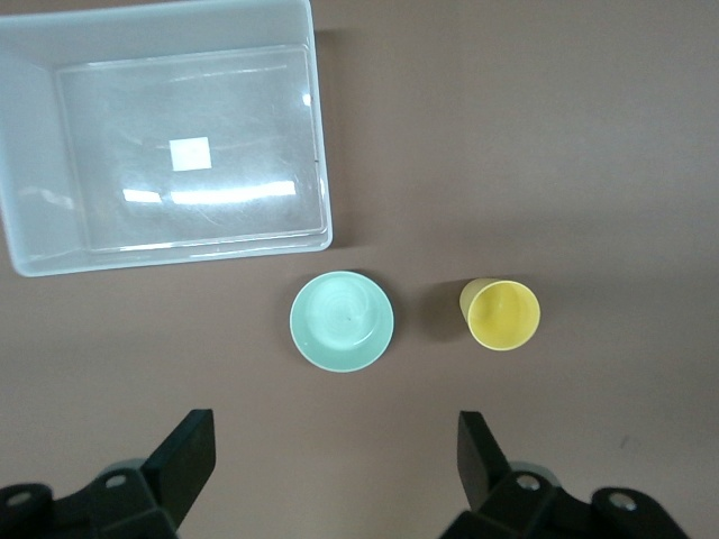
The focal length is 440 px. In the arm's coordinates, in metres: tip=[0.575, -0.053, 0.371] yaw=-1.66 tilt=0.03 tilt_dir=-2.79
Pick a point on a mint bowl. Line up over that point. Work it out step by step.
Mint bowl: at (340, 321)
Spot straight below the gripper: (351, 290)
Offset right in the image ≈ -0.014 m
Offset up in the image ≈ -0.038 m
Image right, in the arm's axes = (cos(yaw), sin(yaw)) = (cos(-1.66), sin(-1.66)) = (-0.089, -0.996)
Image up, in the arm's axes = (-sin(yaw), cos(yaw)) = (0.996, -0.089)
Move = offset right × image right + offset up × image up = -0.014 × (-0.089, -0.996) + (-0.038) × (0.996, -0.089) = (-0.037, 0.017) m
Goal = tip + move = (0.575, -0.053) + (-0.037, 0.017) = (0.538, -0.036) m
Length of the move = √((-0.037)² + 0.017²) = 0.041 m
Lined up already (within 0.02 m)? 0.041 ≥ 0.02, so no
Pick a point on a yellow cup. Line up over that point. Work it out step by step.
Yellow cup: at (501, 314)
Spot straight below the gripper: (351, 290)
Offset right in the image ≈ 0.182 m
Offset up in the image ≈ -0.031 m
Image right, in the arm's axes = (cos(yaw), sin(yaw)) = (cos(-1.66), sin(-1.66)) = (-0.089, -0.996)
Image up, in the arm's axes = (-sin(yaw), cos(yaw)) = (0.996, -0.089)
Move = offset right × image right + offset up × image up = 0.182 × (-0.089, -0.996) + (-0.031) × (0.996, -0.089) = (-0.047, -0.179) m
Goal = tip + move = (0.575, -0.053) + (-0.047, -0.179) = (0.528, -0.232) m
Length of the move = √((-0.047)² + (-0.179)²) = 0.185 m
Lined up already (within 0.02 m)? 0.185 ≥ 0.02, so no
